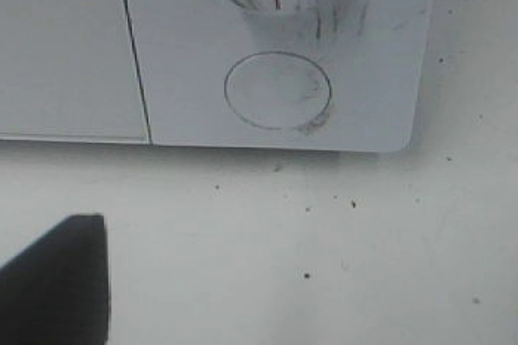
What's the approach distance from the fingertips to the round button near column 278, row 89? Approximately 12.8 centimeters
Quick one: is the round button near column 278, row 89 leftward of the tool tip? Yes
